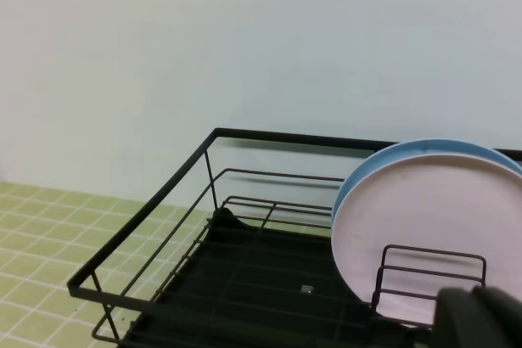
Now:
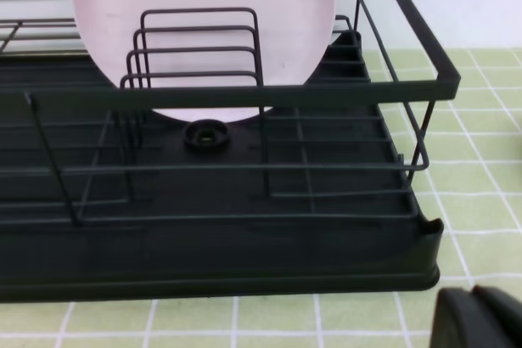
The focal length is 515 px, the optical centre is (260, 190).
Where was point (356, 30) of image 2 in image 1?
out of view
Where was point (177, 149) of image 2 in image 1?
out of view
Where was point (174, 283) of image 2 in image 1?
out of view
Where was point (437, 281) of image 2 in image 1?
out of view
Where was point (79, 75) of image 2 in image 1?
[313, 255]
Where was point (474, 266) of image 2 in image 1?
out of view
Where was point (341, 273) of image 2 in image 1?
out of view
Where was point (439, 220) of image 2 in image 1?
out of view
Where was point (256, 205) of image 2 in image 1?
out of view
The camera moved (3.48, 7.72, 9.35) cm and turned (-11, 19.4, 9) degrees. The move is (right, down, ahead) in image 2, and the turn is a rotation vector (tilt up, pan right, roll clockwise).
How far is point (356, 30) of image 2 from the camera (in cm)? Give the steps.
Match in image 1: out of view, so can't triangulate
Estimated depth: about 54.6 cm
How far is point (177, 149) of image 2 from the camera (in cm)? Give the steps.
Match in image 1: out of view, so can't triangulate
Estimated depth: about 41.9 cm
